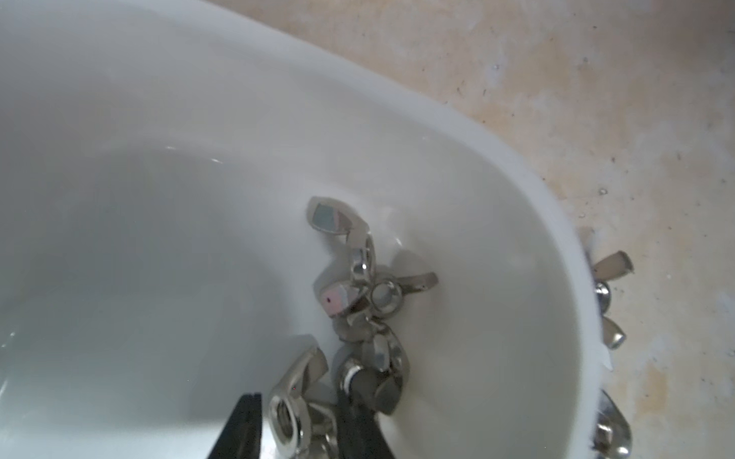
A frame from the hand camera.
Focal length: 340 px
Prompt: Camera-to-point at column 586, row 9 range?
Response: 16.9 cm

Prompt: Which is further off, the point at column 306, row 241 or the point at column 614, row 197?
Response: The point at column 614, row 197

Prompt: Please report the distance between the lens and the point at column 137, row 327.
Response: 10.9 cm

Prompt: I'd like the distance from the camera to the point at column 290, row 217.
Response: 12.5 cm

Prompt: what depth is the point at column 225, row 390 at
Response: 11.8 cm

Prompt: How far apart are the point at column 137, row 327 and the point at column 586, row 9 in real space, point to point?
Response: 22.6 cm

